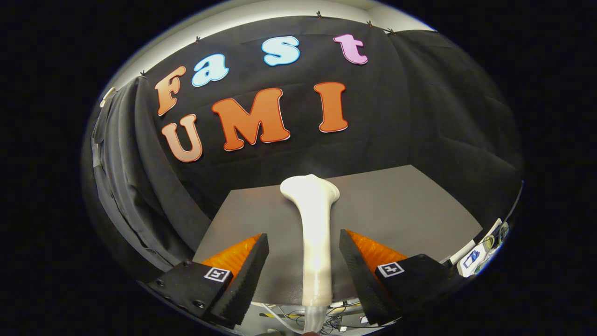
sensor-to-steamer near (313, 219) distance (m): 0.222
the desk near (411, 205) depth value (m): 0.230
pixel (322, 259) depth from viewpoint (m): 0.167
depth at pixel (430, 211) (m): 0.196
